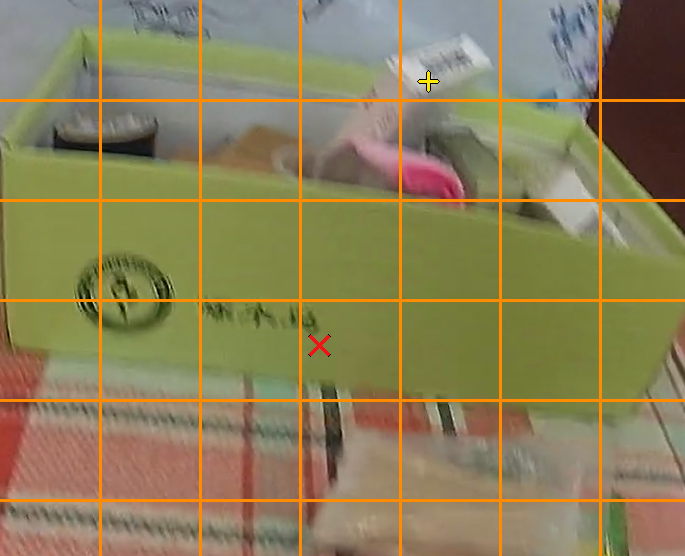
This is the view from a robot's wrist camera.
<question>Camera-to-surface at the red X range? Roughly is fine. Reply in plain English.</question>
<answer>Around 31cm.</answer>
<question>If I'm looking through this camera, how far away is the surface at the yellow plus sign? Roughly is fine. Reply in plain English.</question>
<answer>32cm, roughly.</answer>
